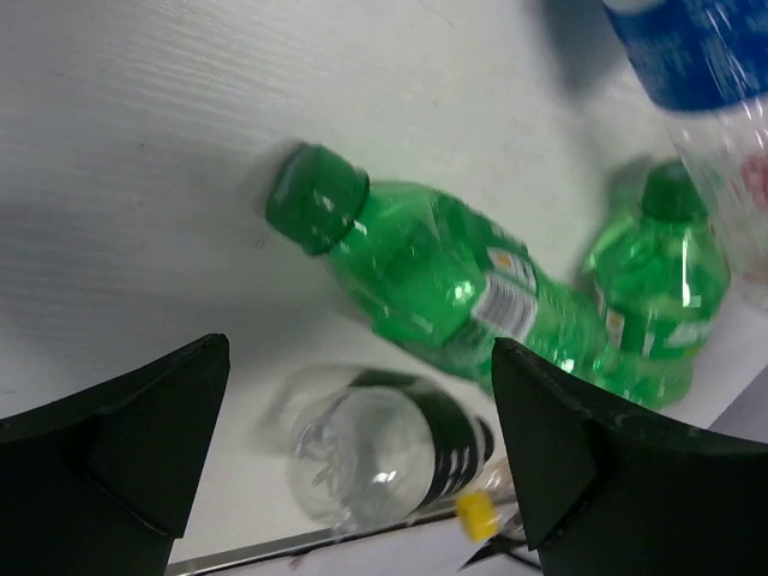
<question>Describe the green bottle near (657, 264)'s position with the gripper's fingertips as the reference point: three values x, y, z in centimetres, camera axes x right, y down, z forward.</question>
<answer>(14.6, -3.1, 8.3)</answer>
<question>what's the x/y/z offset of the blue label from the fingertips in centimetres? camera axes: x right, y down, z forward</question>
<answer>(9.8, -8.6, -1.5)</answer>
